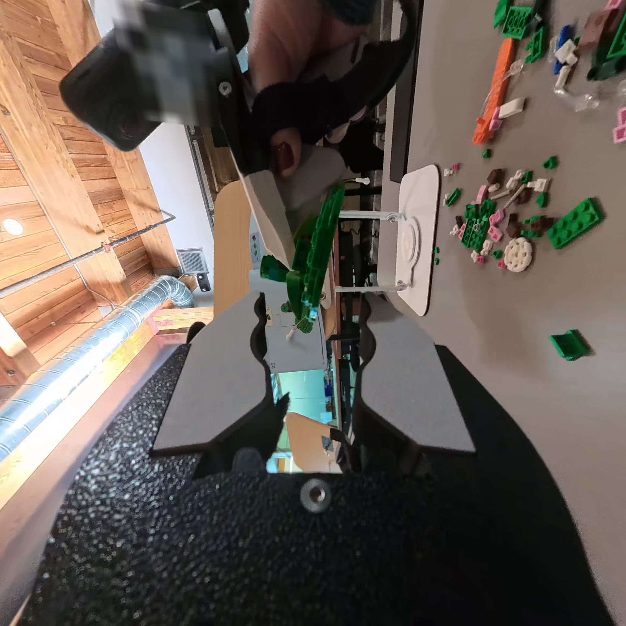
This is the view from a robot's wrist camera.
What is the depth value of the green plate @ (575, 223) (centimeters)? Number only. 16.7
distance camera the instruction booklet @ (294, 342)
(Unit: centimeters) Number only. 43.5
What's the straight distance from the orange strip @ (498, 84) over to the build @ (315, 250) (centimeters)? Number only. 25.7
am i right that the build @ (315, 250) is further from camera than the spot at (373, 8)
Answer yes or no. no
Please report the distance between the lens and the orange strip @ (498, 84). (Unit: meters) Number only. 0.224
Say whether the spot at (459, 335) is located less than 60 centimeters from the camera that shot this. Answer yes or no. yes
